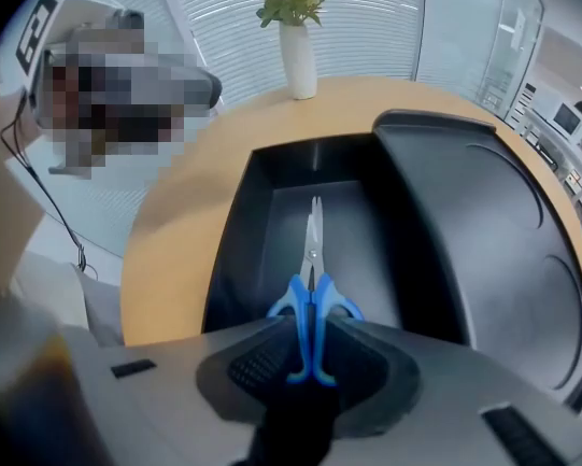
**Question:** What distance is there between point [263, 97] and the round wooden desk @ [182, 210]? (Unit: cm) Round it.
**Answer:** 46 centimeters.

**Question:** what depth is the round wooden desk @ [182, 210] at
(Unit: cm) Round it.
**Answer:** 25 centimeters.

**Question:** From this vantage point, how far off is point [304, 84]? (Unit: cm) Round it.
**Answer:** 30 centimeters.

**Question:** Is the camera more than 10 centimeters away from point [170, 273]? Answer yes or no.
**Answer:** Yes.

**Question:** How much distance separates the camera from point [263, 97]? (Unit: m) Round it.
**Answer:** 0.44 meters.

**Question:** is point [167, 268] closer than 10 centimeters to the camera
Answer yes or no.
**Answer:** No.

